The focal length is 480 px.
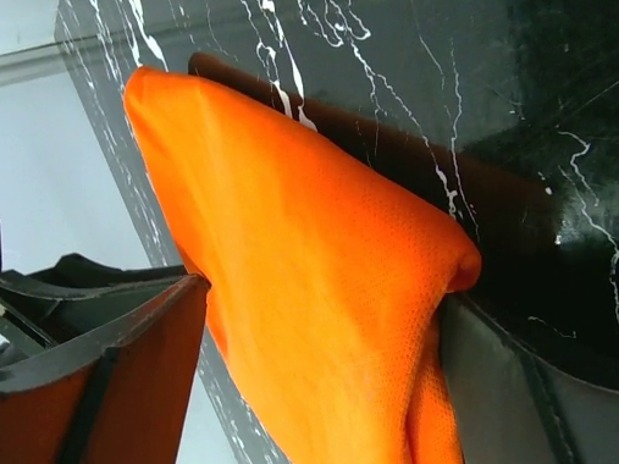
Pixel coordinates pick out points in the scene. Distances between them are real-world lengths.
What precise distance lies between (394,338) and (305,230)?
4.7cm

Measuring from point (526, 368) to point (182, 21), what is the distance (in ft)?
0.736

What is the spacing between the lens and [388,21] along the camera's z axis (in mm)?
123

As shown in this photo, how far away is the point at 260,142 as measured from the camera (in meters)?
0.177

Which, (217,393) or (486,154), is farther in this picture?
(217,393)

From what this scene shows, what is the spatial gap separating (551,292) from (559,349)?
32mm

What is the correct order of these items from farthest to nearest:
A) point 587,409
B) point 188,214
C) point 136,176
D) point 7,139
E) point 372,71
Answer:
1. point 7,139
2. point 136,176
3. point 188,214
4. point 372,71
5. point 587,409

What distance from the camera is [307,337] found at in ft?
0.601

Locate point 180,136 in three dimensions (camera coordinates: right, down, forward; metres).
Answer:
(-0.066, -0.049, 0.245)

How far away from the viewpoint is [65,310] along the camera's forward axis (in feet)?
0.948

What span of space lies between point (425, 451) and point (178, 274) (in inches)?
9.11

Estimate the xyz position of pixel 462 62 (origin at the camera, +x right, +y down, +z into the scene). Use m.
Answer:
(0.036, -0.039, 0.109)

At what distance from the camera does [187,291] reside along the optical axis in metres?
0.131

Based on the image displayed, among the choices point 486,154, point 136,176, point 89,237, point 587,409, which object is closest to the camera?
point 587,409

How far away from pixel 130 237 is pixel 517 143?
2.168ft

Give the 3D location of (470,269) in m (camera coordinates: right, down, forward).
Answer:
(0.041, 0.009, 0.121)

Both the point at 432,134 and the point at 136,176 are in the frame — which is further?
the point at 136,176

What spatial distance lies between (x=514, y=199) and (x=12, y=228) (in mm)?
669

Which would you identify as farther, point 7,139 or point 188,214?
point 7,139

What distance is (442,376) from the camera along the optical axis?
0.138 m

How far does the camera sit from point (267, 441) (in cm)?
48.8

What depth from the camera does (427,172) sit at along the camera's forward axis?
13.4 centimetres

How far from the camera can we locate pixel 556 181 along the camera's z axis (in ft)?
0.333
